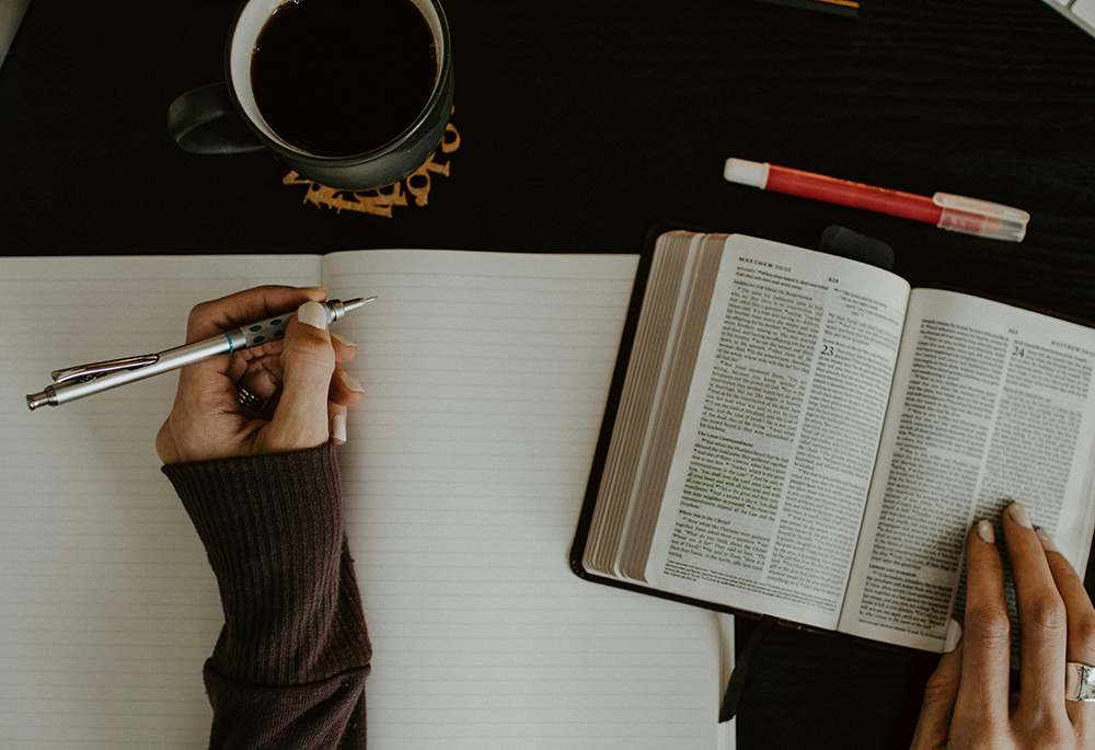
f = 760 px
Operator: Need to know how long the red highlighter pen seen at column 885, row 200 is before moving on.
1) 56.7 centimeters
2) 28.2 centimeters
3) 113.7 centimeters
4) 14.1 centimeters
Robot: 4) 14.1 centimeters
Operator: Let's figure out how wide the thin printed page seen at column 781, row 433 is.
1) 16.0 centimeters
2) 8.4 centimeters
Robot: 2) 8.4 centimeters
Operator: If you measured the longest edge of the pen clip seen at column 102, row 368 and of the thin printed page seen at column 781, row 433, which would be greater?
1) the thin printed page
2) the pen clip
Robot: 1) the thin printed page
Operator: The thin printed page seen at column 781, row 433 is how far from the pen clip seen at column 102, row 368?
1) 262.1 centimeters
2) 58.4 centimeters
3) 27.6 centimeters
4) 123.7 centimeters
Robot: 3) 27.6 centimeters
Operator: Measure longest side of the knit sweater cuff.
1) 5.6 centimeters
2) 9.6 centimeters
Robot: 2) 9.6 centimeters
Operator: How far do you reckon the silver ballpoint pen seen at column 168, row 359 is from the red highlighter pen seen at column 885, row 200?
1) 97.3 centimeters
2) 31.5 centimeters
3) 66.8 centimeters
4) 45.9 centimeters
Robot: 2) 31.5 centimeters
Operator: Does the width of the silver ballpoint pen seen at column 168, row 359 exceed 1.9 centimeters?
1) Yes
2) No
Robot: 2) No
